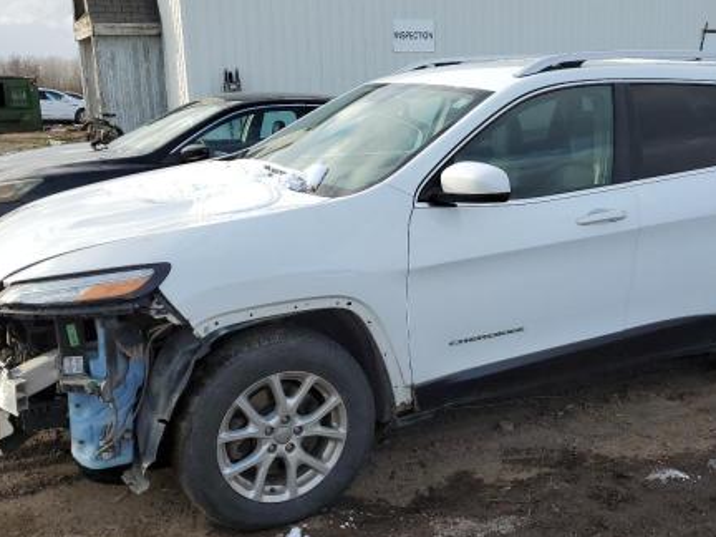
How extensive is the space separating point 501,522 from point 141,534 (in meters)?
1.47

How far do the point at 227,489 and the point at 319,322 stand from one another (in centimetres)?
74

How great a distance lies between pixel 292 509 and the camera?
3379 mm

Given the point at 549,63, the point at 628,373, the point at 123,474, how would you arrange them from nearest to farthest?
the point at 123,474 → the point at 549,63 → the point at 628,373

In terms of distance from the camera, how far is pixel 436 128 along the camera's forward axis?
3707 millimetres

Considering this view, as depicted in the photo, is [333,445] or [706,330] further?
[706,330]

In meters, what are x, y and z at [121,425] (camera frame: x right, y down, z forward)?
(-0.88, 0.58, 3.16)

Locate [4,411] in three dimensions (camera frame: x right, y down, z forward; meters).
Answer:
(-1.37, 0.56, 3.33)

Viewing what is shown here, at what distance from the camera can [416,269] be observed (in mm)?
3430

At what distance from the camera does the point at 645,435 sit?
4.20 metres

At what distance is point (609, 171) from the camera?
392cm

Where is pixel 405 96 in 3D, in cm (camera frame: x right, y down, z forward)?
(24, -87, 422)

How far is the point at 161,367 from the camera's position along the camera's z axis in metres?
3.17

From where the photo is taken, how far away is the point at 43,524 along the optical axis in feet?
11.6

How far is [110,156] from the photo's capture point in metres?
7.31

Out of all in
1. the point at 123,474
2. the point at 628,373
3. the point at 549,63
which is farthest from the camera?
the point at 628,373

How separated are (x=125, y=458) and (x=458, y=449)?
167 centimetres

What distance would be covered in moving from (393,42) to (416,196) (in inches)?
462

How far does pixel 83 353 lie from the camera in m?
3.11

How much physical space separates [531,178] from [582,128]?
0.43 meters

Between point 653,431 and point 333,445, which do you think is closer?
point 333,445

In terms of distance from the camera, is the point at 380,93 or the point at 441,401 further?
the point at 380,93

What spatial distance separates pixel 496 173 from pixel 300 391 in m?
1.17
